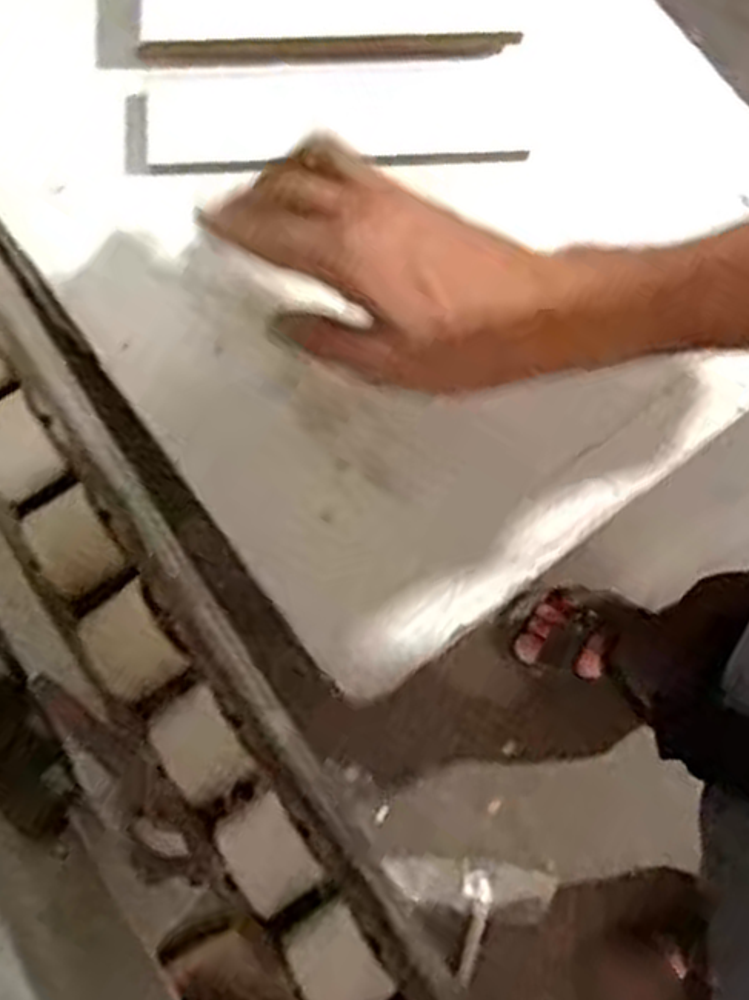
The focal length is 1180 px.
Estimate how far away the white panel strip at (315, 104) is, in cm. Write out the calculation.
Edge pixels: (142, 128), (543, 107)
Physical size ~ 20.3 cm
Size in the image = sqrt((543 - 142)**2 + (128 - 107)**2) = 402 px
Distance = focal length * physical size / size in the image = 1180 * 20.3 / 402 = 59.6 cm
